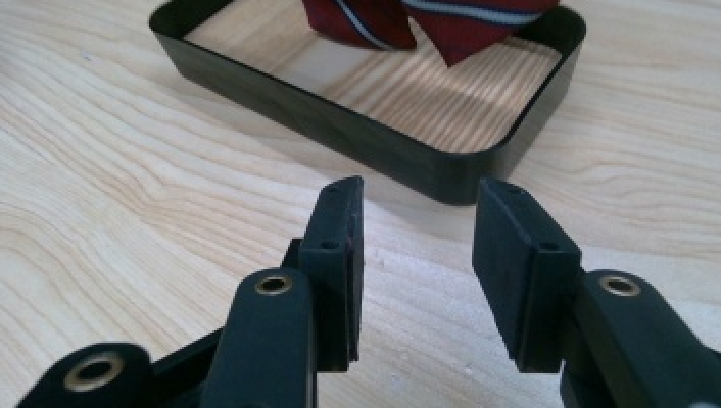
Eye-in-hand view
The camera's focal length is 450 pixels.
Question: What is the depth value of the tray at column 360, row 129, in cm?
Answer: about 17 centimetres

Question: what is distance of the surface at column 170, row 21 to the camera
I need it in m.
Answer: about 0.24 metres

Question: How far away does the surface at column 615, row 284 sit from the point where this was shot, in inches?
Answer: about 3 inches

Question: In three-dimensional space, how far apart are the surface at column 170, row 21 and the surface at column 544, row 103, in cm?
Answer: about 20 centimetres

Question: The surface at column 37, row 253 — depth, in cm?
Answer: about 19 centimetres

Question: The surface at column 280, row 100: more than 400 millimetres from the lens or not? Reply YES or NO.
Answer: NO

